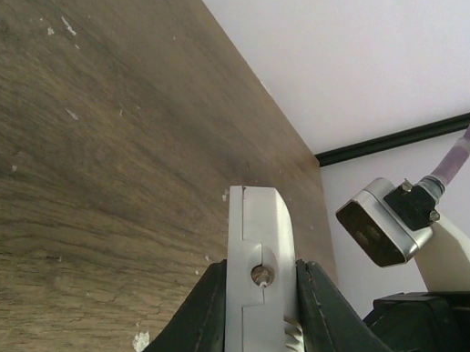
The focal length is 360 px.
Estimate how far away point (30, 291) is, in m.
0.185
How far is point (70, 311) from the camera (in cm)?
20.2
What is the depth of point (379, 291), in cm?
78.9
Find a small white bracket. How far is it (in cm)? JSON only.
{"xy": [262, 328], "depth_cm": 7.3}
